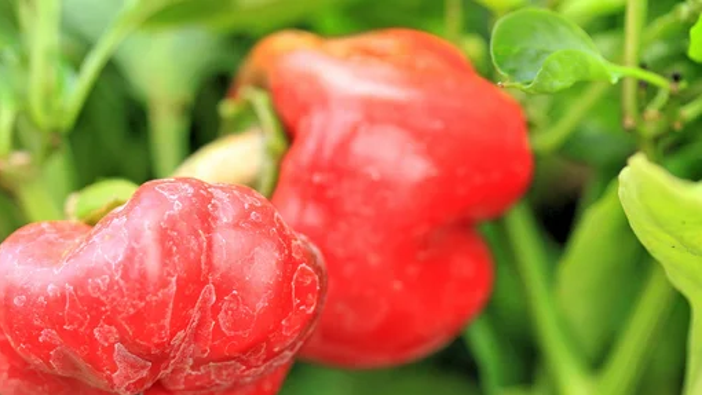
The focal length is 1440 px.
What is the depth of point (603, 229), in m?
0.329
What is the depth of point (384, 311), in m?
0.328
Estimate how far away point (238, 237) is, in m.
0.282
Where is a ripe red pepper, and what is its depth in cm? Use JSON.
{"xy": [150, 314], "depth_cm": 27.4}
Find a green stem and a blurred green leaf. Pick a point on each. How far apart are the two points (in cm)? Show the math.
Green stem: at (548, 313), depth: about 35.1 cm
Blurred green leaf: at (599, 275), depth: about 34.4 cm
Offset across the image: about 1.4 cm
Depth offset = 35.1 - 34.4 = 0.7 cm
Total distance = sqrt(offset across the image^2 + depth offset^2) = sqrt(1.4^2 + 0.7^2) = 1.6 cm
